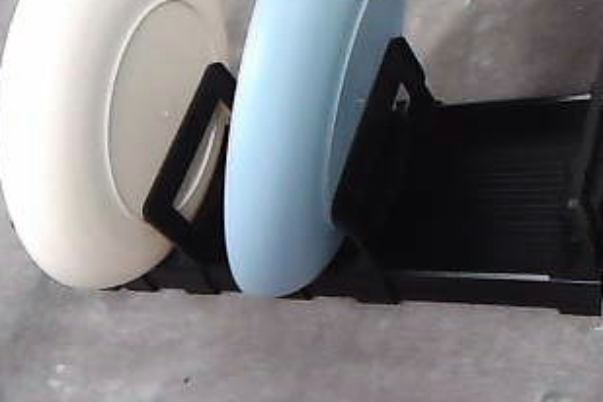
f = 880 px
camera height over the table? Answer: The camera is 13.5in above the table.
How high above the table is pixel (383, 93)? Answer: Pixel (383, 93) is 2.7in above the table.
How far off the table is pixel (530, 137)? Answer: Relative to the table, the height of pixel (530, 137) is 0.0in.
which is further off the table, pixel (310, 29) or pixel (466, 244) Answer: Of pixel (310, 29) and pixel (466, 244), pixel (310, 29) is higher.
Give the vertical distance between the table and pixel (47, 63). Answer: Pixel (47, 63) is 6.6in above the table.
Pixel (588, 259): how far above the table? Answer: Measured up from the table, pixel (588, 259) is at 0.9in.
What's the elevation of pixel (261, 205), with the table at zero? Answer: Measured up from the table, pixel (261, 205) is at 5.1in.
